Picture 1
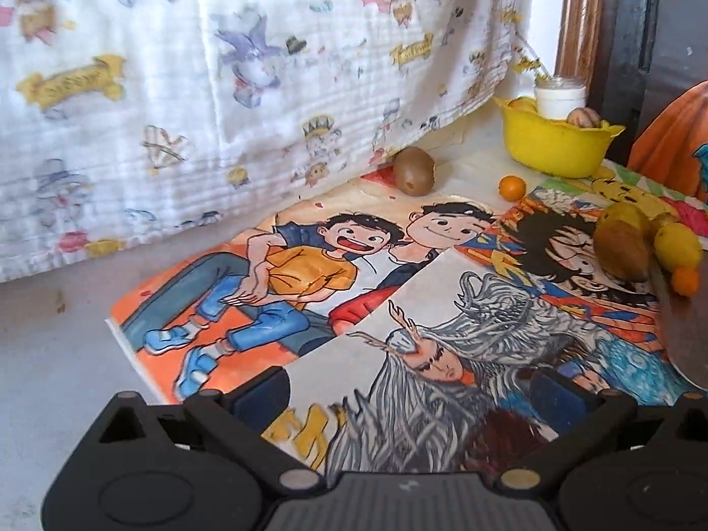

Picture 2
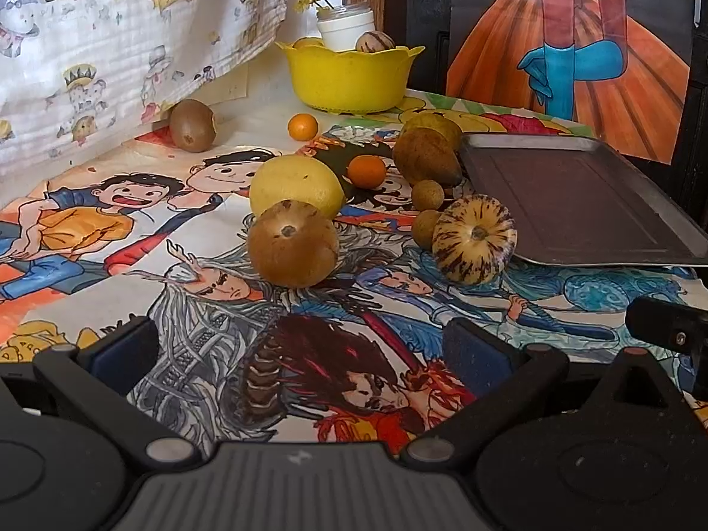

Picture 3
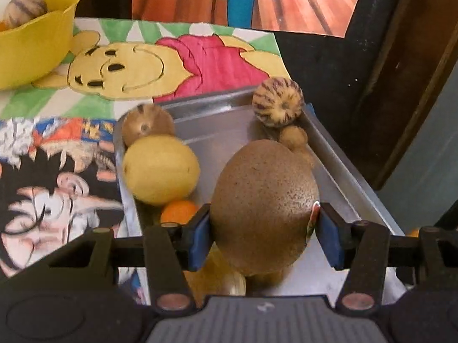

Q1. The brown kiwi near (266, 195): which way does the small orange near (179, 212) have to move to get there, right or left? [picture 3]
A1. Right

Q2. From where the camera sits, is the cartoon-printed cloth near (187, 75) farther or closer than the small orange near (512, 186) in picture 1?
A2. Closer

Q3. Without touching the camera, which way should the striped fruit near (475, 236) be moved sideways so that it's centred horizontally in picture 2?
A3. Left

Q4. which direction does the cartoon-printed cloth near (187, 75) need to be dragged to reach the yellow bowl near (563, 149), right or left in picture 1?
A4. Right

